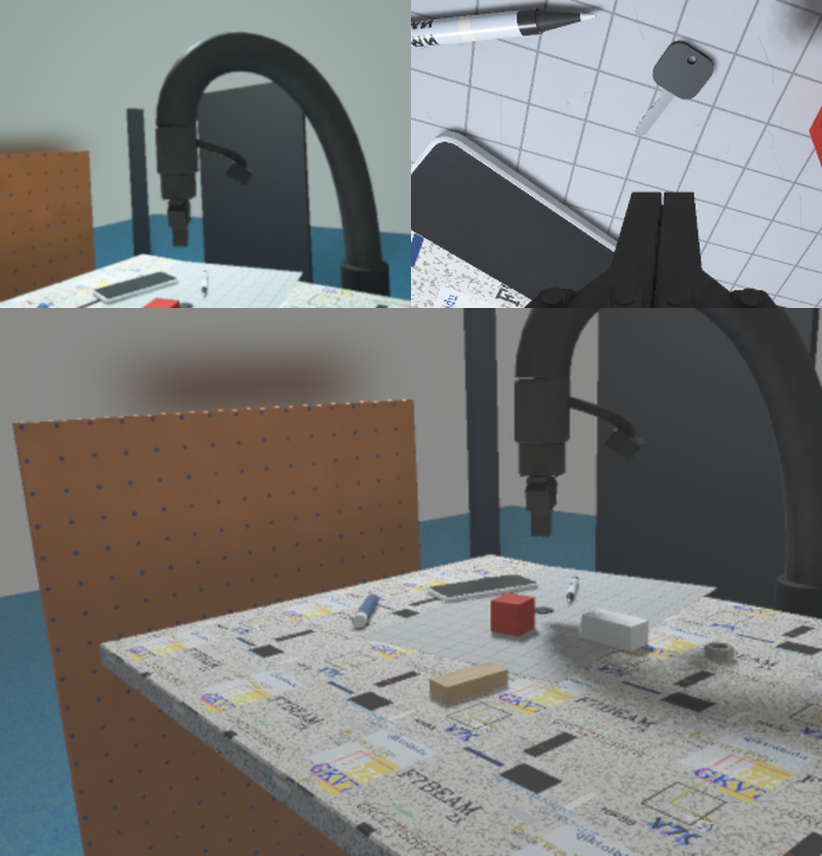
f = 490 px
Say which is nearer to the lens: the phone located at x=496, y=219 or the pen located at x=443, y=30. Between the phone located at x=496, y=219 and the pen located at x=443, y=30, the one more in the foreground is the pen.
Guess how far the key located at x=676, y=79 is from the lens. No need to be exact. The camera sees the key located at x=676, y=79 at a depth of 9 inches.
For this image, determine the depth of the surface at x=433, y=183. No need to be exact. The surface at x=433, y=183 has a depth from the camera of 11 inches.
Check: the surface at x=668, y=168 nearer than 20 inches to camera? Yes.
